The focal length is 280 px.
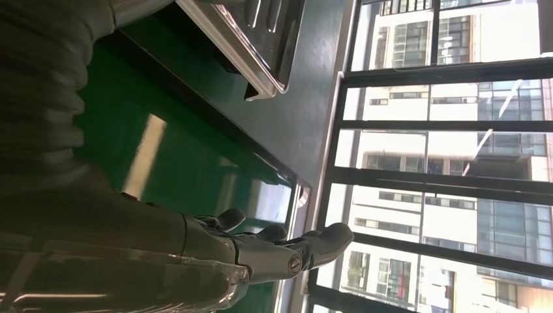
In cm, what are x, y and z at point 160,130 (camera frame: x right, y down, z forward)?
(-13.7, -3.5, 33.4)

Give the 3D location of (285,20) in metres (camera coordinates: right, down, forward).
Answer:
(0.013, -0.166, 0.331)

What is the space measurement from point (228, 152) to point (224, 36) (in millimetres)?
233

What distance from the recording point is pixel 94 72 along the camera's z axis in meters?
0.260

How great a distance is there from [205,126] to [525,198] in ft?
10.124

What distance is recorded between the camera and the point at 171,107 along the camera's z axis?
0.343 m

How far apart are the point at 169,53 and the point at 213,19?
3.23 inches

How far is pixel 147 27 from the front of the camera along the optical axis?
0.259m

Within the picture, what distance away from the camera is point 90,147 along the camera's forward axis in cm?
26.5

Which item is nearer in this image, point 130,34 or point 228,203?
point 130,34

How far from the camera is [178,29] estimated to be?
28.8 cm

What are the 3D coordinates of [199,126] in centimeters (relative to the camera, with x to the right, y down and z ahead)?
(-10.5, -4.7, 38.9)

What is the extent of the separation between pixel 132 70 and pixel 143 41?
0.155ft

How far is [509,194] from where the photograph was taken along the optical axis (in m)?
2.497

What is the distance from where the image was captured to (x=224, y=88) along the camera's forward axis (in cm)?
35.8

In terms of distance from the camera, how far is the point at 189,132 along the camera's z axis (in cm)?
37.4

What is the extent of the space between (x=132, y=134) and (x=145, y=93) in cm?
4.7

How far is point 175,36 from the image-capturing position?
286 mm

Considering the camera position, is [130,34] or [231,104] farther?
[231,104]

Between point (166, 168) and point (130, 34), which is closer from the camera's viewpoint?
point (130, 34)
